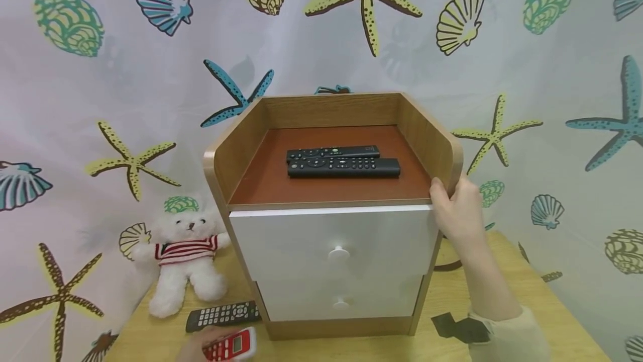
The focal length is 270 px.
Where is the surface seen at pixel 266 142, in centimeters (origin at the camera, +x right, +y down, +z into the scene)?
(-13.9, -7.8, 50.7)

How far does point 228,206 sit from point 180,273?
45.7 centimetres

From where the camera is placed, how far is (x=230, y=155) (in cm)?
35.4

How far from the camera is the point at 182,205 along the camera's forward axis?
28.85 inches

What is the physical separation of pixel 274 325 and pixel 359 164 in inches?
15.25

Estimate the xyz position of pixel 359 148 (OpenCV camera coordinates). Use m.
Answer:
(0.033, -0.056, 0.438)

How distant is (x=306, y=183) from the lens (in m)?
0.377

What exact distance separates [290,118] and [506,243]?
70.0cm

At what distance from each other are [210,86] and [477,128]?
59.3 cm

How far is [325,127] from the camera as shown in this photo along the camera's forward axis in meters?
0.562

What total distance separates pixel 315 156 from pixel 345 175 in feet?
0.219

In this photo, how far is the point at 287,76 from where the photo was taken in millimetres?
536

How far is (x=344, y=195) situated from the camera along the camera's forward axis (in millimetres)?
357

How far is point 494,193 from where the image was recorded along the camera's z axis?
737 mm

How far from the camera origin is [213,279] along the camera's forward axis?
2.163 ft

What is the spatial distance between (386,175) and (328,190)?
8.6 cm

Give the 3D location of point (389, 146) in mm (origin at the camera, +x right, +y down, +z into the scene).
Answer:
(88, -63, 471)

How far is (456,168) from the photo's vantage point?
0.321 meters
